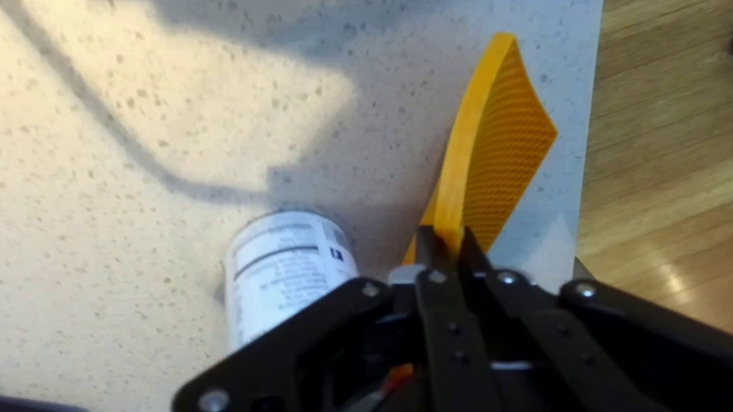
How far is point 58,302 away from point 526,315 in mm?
257

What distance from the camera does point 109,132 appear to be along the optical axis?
0.684 feet

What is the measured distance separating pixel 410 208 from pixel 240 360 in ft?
0.660

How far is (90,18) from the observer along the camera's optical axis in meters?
0.180

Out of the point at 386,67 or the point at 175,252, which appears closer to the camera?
the point at 386,67

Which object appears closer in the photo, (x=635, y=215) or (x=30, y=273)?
(x=30, y=273)

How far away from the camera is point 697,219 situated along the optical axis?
1.990 meters

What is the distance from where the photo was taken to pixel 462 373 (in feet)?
0.277

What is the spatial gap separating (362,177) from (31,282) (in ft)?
0.602

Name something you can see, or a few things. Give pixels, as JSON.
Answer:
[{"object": "coaster", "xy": [503, 154]}]

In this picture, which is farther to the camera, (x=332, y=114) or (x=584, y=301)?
(x=332, y=114)

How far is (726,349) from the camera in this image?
0.099 metres

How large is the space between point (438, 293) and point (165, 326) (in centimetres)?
22.9

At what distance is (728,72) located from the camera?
5.059ft

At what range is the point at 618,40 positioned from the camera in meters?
1.357

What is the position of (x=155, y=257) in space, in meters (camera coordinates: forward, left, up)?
(0.257, 0.116, -0.028)

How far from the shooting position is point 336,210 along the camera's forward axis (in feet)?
0.888

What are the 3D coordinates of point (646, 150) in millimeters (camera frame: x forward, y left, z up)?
(1664, -970, 193)
